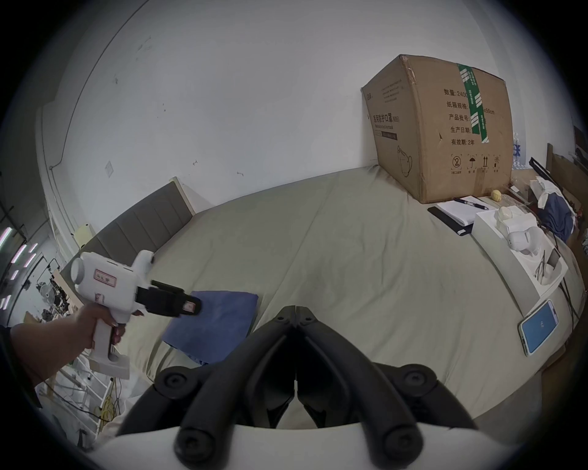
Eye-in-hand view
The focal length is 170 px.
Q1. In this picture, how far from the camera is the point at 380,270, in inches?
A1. About 13.4 inches from the camera.

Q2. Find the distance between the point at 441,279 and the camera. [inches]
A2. It's about 10.2 inches away.

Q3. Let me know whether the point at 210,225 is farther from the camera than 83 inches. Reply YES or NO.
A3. NO

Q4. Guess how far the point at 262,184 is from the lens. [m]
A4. I'd say 1.185 meters.

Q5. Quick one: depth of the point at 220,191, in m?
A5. 1.256 meters.

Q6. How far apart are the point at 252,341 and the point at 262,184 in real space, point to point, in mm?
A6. Looks like 1205 millimeters.

